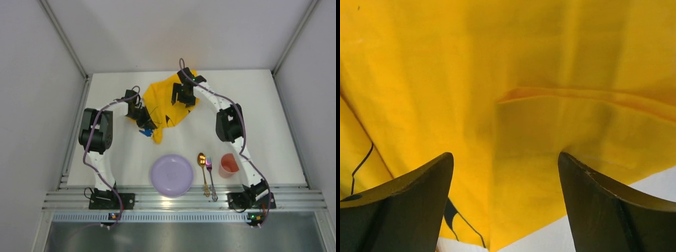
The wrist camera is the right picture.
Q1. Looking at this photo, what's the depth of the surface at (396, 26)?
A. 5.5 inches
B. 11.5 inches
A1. A

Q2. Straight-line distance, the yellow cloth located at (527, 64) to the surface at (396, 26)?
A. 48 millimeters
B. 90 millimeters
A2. B

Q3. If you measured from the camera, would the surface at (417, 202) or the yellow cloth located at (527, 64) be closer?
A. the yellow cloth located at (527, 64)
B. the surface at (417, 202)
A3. B

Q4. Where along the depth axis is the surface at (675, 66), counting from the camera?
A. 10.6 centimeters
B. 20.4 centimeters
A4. A

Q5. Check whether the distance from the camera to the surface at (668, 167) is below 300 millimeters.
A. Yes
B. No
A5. A

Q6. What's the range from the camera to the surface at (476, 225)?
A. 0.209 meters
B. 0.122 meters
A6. A

